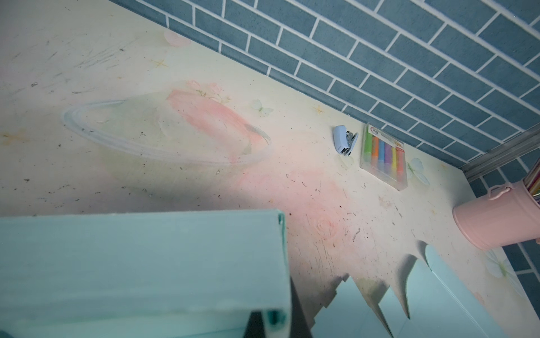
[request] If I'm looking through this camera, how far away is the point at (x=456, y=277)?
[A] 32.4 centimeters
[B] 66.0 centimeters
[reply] A
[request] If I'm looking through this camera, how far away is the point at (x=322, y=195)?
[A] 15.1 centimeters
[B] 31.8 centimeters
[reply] B
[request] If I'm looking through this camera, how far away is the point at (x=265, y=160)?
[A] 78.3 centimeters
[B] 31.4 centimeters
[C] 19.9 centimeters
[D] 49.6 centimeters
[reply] B
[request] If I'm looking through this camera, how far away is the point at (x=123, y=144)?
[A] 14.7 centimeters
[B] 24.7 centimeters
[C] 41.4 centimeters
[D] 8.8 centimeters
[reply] B
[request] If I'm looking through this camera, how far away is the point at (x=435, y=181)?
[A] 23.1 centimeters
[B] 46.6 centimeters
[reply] B
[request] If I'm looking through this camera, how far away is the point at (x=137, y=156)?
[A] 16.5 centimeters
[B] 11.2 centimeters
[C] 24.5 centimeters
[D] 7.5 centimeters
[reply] C
